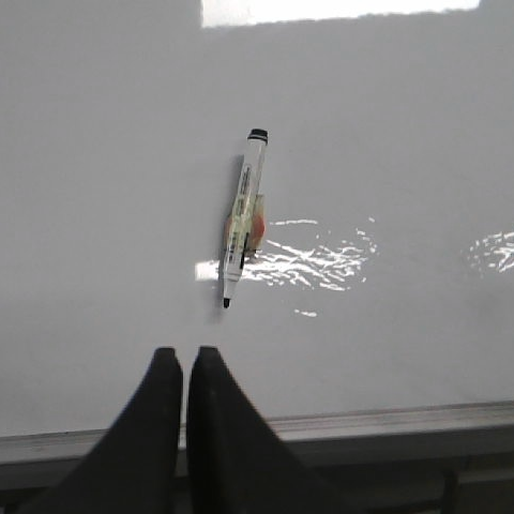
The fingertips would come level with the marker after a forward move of 26.6cm.
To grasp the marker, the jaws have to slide right.
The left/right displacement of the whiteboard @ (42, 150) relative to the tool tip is 10.8cm to the left.
